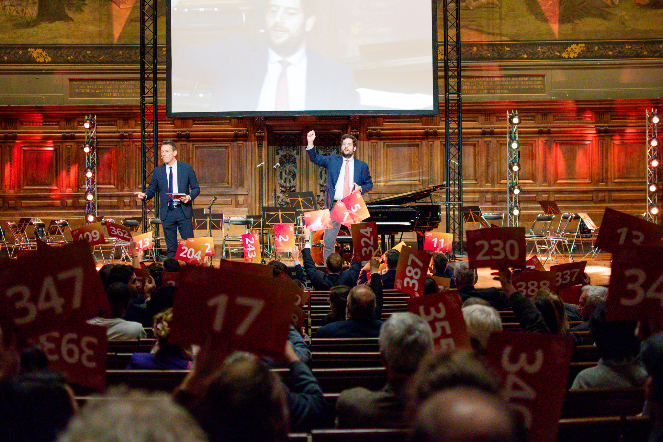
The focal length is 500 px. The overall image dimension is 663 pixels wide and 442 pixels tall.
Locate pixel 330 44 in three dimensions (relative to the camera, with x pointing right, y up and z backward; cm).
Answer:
(-1, 307, -873)

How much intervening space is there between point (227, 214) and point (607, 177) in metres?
8.03

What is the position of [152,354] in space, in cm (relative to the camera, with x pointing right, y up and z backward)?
(-74, -55, -207)

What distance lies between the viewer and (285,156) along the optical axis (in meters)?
10.8

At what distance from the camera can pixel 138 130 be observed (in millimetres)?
10500

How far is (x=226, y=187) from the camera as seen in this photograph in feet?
34.2

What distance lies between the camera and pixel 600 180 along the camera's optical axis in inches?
418

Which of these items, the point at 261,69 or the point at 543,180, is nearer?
the point at 261,69

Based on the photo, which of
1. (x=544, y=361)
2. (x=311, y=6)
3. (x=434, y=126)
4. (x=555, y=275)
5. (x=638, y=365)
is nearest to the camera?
(x=544, y=361)

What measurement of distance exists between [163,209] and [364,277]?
3.19 meters

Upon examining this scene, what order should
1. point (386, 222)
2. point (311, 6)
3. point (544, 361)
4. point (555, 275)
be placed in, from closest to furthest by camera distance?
point (544, 361), point (555, 275), point (386, 222), point (311, 6)

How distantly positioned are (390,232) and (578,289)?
2814 millimetres

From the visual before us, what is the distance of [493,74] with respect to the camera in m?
10.6

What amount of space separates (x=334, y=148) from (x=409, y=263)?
7.74 meters

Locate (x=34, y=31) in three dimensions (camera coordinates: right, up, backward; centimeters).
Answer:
(-623, 398, -1053)

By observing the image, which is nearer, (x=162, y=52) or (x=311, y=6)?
(x=311, y=6)

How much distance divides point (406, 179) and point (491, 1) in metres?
4.22

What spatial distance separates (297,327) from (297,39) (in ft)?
23.4

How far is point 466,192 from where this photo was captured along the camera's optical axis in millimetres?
10523

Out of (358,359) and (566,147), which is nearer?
(358,359)

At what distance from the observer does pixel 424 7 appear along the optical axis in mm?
8602

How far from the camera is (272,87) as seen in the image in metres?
8.74

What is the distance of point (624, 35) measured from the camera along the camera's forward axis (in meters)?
10.7
